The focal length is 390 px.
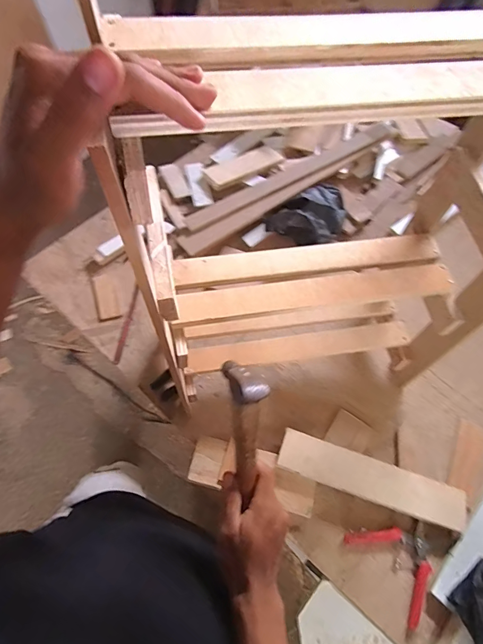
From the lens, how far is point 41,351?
1.549 meters

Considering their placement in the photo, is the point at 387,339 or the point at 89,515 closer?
the point at 89,515

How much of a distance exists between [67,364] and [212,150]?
3.253 feet

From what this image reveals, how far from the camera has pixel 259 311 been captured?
55.0 cm

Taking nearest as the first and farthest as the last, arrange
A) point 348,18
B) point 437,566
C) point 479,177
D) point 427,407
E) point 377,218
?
point 348,18 < point 479,177 < point 437,566 < point 427,407 < point 377,218

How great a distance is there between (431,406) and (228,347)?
435mm

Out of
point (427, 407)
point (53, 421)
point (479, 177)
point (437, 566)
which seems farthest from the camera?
point (53, 421)

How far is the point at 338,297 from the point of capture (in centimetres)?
57.4

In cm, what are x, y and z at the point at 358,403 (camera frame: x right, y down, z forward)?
(23.2, 16.3, 76.8)

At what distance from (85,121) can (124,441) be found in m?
1.407

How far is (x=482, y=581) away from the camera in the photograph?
0.572 metres

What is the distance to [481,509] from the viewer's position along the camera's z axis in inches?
26.75

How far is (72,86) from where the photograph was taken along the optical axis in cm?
18.0

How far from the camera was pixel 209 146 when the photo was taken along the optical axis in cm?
108.6

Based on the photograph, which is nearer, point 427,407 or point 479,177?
point 479,177

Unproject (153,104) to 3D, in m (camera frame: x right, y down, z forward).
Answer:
(-0.053, -0.130, 0.231)

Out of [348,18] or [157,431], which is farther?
[157,431]

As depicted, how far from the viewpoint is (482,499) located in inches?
27.08

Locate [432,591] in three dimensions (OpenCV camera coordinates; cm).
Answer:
(31.2, 44.1, 62.9)

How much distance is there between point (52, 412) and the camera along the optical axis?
1450mm

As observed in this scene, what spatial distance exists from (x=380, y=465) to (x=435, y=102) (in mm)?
606

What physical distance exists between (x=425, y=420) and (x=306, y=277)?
1.376ft

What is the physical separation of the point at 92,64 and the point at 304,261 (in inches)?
17.45
